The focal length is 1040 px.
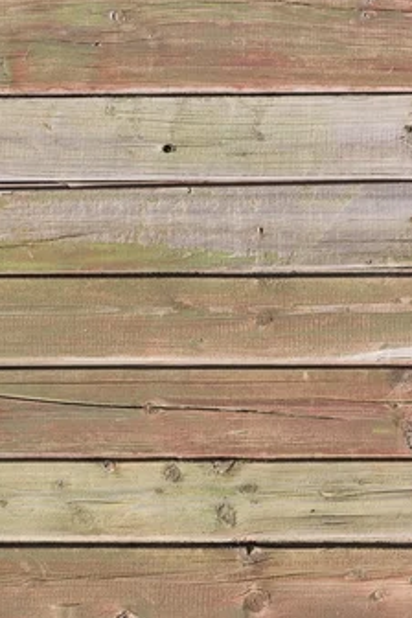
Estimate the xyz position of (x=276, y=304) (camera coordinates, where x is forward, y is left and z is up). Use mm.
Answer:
(2509, -169, 10)

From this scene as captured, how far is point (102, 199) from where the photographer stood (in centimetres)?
253

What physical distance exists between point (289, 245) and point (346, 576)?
0.80 m

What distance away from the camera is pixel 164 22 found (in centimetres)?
259

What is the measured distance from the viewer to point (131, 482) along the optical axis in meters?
2.45

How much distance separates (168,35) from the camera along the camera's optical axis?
2584 millimetres

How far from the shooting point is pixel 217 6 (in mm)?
2597

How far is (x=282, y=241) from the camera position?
2528 mm

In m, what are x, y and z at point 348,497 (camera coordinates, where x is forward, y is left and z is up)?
(2.47, -0.34, -0.45)

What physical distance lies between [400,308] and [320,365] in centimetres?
23

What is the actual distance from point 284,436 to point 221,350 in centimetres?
25

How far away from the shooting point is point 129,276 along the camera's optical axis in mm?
2506

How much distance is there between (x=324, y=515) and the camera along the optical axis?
8.08 feet

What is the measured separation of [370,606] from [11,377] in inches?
39.6

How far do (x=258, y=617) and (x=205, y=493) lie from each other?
1.04ft

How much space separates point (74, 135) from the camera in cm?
254

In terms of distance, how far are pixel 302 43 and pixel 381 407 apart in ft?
2.97

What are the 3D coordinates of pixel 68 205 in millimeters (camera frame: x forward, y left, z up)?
(2521, 332, 251)
